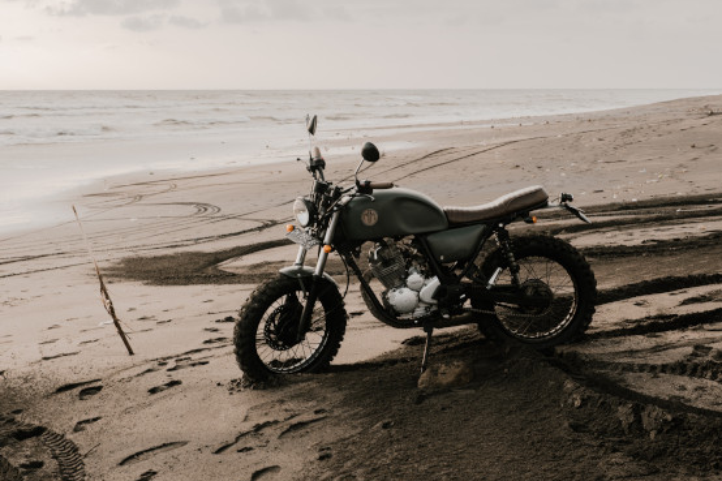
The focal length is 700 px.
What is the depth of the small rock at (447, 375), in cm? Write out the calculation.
Opposite edges: (418, 379), (471, 372)
True size ≈ 30.8 cm
Size in pixels = √((471 - 418)² + (379 - 372)²) = 53 px
Depth = focal length · true size / size in pixels = 700 · 30.8 / 53 = 406.8 cm
